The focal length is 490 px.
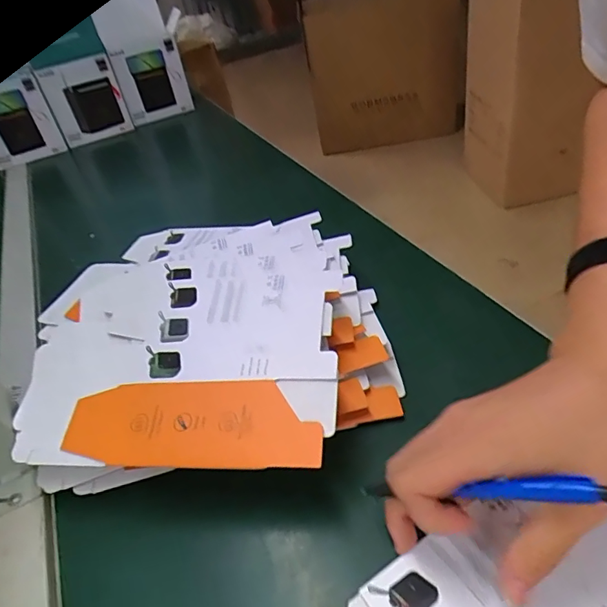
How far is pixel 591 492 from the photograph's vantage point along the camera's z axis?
0.223 metres

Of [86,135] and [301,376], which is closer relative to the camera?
[301,376]

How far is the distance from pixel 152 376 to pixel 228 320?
0.069 metres

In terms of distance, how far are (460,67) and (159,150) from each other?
188.9 cm

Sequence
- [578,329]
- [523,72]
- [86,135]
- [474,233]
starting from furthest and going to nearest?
[474,233], [523,72], [86,135], [578,329]

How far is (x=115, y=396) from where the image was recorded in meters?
0.364

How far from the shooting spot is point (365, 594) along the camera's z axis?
275 millimetres

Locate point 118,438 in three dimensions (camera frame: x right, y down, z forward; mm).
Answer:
(-127, 93, 339)

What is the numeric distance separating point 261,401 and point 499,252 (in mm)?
1454

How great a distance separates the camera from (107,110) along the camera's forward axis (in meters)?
0.972

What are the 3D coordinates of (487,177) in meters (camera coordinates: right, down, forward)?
(0.688, -0.473, 1.852)

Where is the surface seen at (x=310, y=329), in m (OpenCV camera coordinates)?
(0.005, 0.019, 0.362)

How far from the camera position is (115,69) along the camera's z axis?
3.067 ft

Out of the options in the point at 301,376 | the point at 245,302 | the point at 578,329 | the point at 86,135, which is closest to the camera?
the point at 578,329

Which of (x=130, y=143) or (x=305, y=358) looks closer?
(x=305, y=358)

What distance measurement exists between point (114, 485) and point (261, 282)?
18.5 cm

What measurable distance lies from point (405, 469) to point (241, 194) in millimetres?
1050

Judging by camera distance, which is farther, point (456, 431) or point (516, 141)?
point (516, 141)

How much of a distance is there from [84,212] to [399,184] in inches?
44.85

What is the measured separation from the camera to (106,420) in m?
0.351

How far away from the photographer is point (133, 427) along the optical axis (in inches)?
13.36

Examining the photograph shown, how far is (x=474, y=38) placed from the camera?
5.395ft

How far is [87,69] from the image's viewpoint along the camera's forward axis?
36.06 inches
